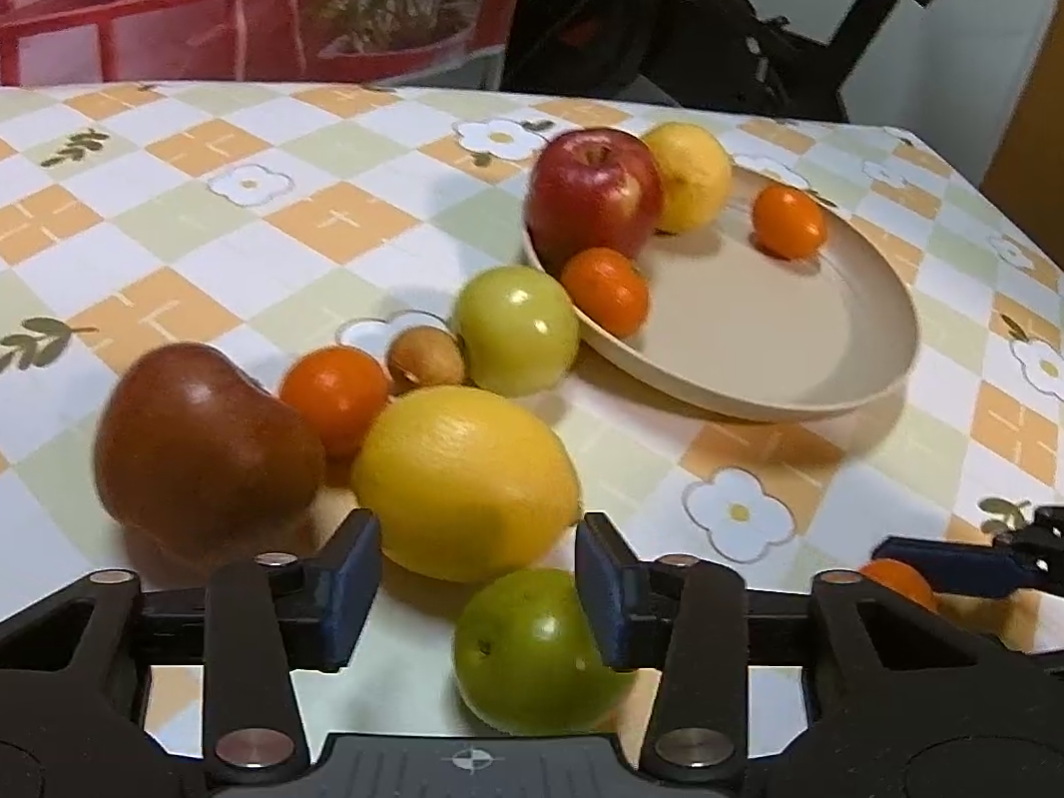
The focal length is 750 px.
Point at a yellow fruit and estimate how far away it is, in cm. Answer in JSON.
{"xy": [691, 161], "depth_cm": 33.4}
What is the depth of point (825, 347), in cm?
32.0
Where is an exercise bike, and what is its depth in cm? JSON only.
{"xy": [597, 25], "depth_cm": 129.3}
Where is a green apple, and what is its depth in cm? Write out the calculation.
Pixel: (514, 314)
Opposite edges: (499, 267), (536, 391)
Size in the image = √((536 - 499)² + (391 - 267)²) = 129 px
Actual size ≈ 4.5 cm
Depth = focal length · actual size / size in the image = 750 · 4.5 / 129 = 26.2 cm
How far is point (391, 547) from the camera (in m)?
0.195
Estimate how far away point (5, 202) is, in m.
0.331
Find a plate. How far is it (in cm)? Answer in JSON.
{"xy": [747, 332], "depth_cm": 31.9}
